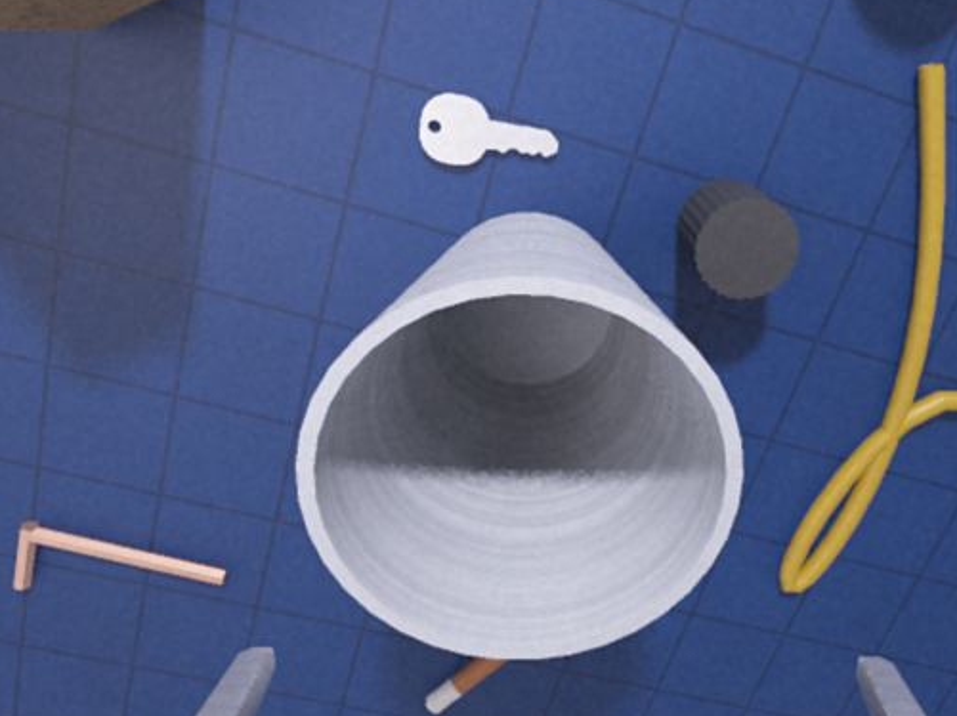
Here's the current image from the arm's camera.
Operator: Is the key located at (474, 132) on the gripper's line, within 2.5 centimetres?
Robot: nope
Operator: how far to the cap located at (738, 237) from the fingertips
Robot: 12.5 centimetres away.
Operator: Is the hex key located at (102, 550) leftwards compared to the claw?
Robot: yep
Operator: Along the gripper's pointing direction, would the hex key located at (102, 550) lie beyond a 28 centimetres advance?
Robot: nope
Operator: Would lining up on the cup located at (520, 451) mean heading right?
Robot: nope
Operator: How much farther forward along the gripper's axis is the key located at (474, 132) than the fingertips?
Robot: Estimated 13.6 centimetres.
